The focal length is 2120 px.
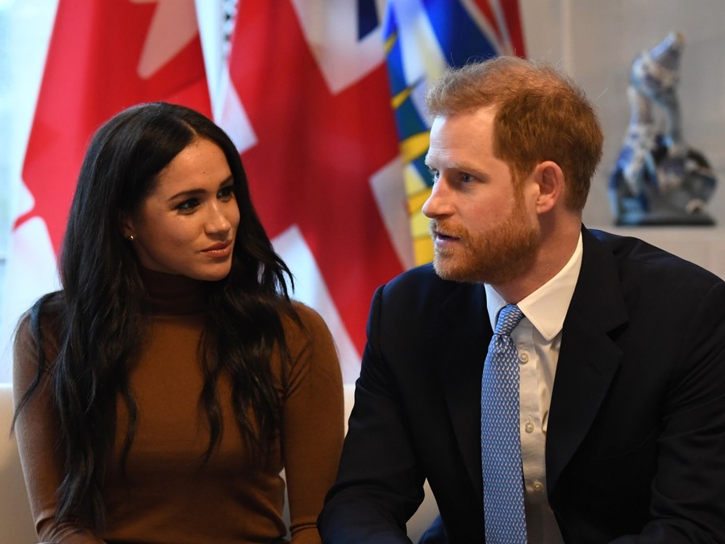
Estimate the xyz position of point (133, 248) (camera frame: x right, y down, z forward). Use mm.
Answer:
(-397, -41, 3674)

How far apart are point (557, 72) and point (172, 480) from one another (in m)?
0.92

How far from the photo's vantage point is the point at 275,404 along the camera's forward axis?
11.6 feet

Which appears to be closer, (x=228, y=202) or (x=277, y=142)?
(x=228, y=202)

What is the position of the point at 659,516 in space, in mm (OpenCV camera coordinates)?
(399, 328, 2852)

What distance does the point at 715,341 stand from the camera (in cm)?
293

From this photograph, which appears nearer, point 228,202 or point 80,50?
point 228,202

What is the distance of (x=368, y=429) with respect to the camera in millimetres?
3293

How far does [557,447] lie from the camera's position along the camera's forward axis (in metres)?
2.97

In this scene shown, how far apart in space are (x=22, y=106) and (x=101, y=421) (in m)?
1.95

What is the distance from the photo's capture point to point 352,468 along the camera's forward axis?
3.25 metres

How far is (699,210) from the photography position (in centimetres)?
575

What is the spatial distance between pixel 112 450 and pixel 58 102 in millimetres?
1675

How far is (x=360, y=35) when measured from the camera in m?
5.42

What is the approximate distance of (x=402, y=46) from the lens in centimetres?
549

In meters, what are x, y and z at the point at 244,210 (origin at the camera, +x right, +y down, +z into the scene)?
(-0.20, -0.11, 3.65)

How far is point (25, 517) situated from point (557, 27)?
318cm

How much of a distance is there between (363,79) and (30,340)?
196 centimetres

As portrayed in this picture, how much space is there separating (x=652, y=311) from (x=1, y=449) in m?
1.39

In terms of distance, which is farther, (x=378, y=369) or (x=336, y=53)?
(x=336, y=53)

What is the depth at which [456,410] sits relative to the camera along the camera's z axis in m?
3.16
